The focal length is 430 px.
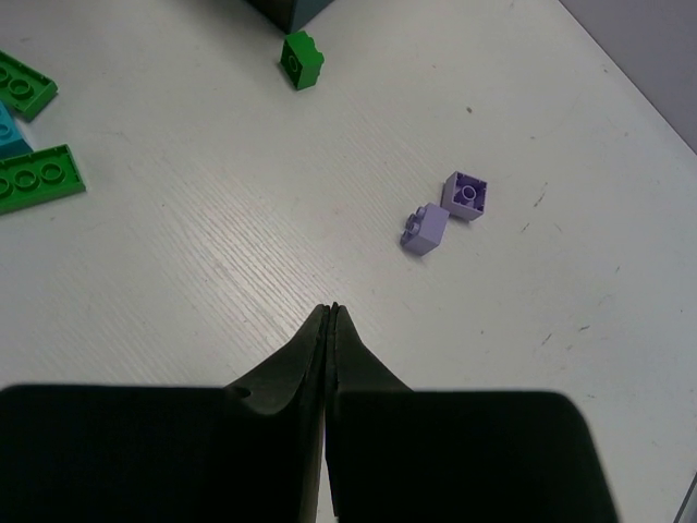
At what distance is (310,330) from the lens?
0.119 m

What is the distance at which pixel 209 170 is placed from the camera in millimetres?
331

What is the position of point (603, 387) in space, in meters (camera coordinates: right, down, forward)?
(0.231, 0.108, 0.382)

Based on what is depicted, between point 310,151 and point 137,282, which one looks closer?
point 137,282

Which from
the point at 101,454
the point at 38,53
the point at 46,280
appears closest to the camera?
the point at 101,454

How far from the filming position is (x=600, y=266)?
0.416m

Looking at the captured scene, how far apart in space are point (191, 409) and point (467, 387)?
0.341m

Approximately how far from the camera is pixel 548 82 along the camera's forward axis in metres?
0.459

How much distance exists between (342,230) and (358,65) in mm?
165

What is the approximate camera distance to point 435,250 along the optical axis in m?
0.369

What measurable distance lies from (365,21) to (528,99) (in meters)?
0.187

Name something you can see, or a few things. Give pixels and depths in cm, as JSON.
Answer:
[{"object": "lavender brick", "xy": [467, 196], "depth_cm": 37.5}]

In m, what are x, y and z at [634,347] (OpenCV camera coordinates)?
(0.272, 0.075, 0.403)

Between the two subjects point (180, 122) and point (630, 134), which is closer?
point (180, 122)

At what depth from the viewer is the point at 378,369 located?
0.091 metres

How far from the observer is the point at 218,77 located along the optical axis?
35.3cm

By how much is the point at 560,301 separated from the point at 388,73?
26.7cm

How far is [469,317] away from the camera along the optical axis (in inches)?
14.24
